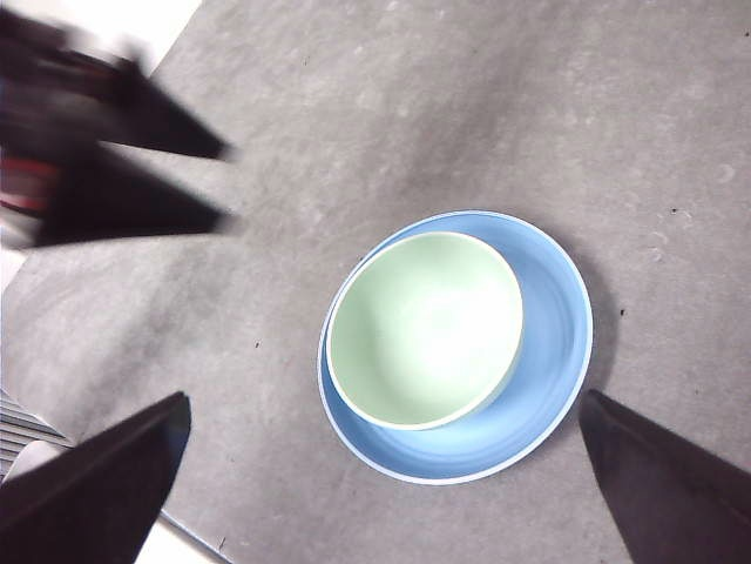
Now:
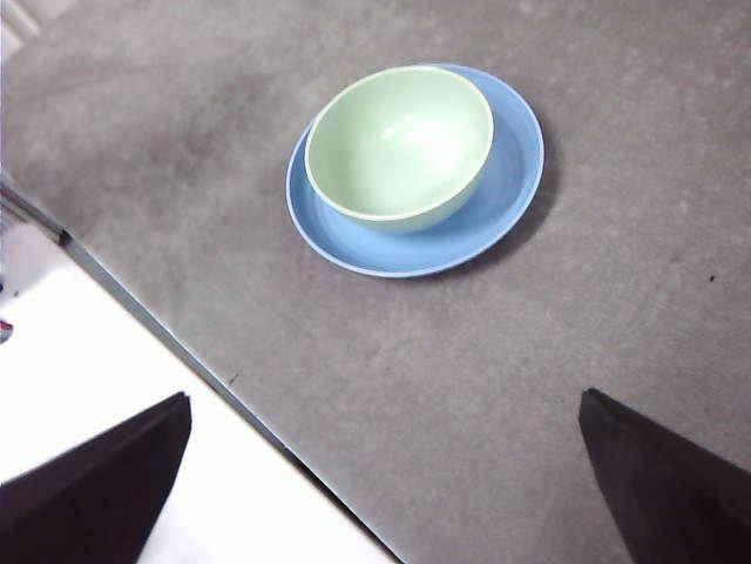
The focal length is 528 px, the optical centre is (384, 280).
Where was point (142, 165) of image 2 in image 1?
[117, 357]
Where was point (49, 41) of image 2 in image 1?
[31, 269]
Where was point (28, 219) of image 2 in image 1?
[35, 436]
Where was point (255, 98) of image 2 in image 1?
[198, 266]
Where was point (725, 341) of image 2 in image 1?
[650, 372]
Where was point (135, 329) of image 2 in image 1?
hidden
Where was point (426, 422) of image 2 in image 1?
[397, 539]
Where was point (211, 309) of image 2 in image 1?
[193, 478]
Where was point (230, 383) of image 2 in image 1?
[220, 549]
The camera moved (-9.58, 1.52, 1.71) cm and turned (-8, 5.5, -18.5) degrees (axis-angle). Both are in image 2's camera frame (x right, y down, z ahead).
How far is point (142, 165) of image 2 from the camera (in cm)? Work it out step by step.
Same point in image 1: (117, 357)
Lens distortion: small
Corrected for the turn = (117, 357) rotated by (8, -5.5, 18.5) degrees = (51, 184)
Disparity in x = 51 - 142 = -91 px
Pixels from centre = 51 - 384 = -333 px
Depth = (focal length * move right - pixels from centre * move ahead) / disparity = (528 * (-9.58) - (-333) * 1.71) / (-91) = (-5058.24 - (-569.43)) / (-91) = -4488.81 / (-91) = 49.3 cm
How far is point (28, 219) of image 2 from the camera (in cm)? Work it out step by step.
Same point in image 1: (35, 436)
Lens distortion: small
Corrected for the turn = (35, 436) rotated by (8, -5.5, 18.5) degrees = (-58, 236)
Disparity in x = -58 - 28 = -86 px
Pixels from centre = -58 - 384 = -442 px
Depth = (focal length * move right - pixels from centre * move ahead) / disparity = (528 * (-9.58) - (-442) * 1.71) / (-86) = (-5058.24 - (-755.82)) / (-86) = -4302.42 / (-86) = 50.0 cm
